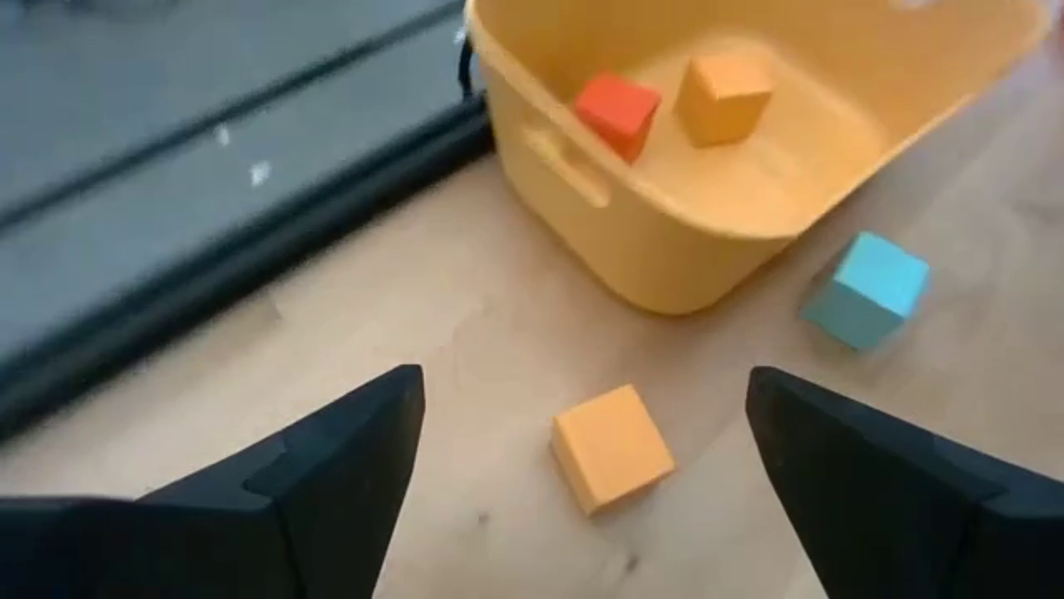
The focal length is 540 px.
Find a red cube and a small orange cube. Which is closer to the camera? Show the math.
Red cube: at (619, 113), depth ≈ 23.1 cm
Small orange cube: at (614, 448), depth ≈ 16.6 cm
Compare the depths: 16.6 < 23.1
Closer: small orange cube
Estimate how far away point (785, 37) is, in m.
0.290
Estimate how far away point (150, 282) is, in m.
0.194
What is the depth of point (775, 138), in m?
0.271
